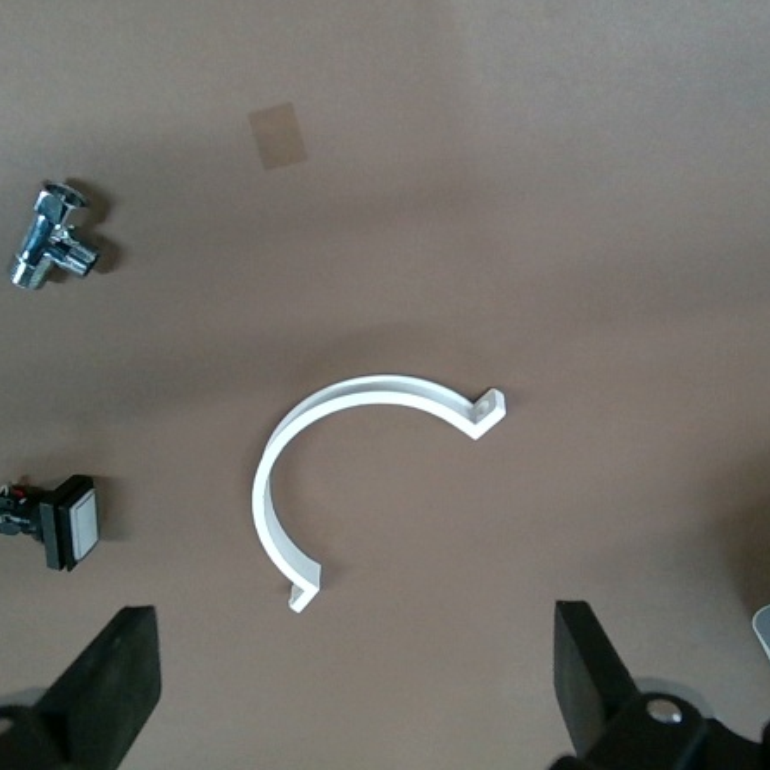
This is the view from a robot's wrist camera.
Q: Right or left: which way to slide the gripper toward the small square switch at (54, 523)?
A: left
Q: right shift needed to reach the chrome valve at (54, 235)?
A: no
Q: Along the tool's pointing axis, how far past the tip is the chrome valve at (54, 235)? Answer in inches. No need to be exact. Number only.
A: 8
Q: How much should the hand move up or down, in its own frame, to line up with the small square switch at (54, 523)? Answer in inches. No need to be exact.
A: down by 2
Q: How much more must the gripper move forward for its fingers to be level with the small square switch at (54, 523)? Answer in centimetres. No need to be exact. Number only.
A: 23
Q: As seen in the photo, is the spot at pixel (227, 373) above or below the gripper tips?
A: above
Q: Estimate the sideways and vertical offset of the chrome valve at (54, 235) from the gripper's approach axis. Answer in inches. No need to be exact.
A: left by 7, up by 4
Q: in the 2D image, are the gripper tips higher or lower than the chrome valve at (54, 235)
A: lower
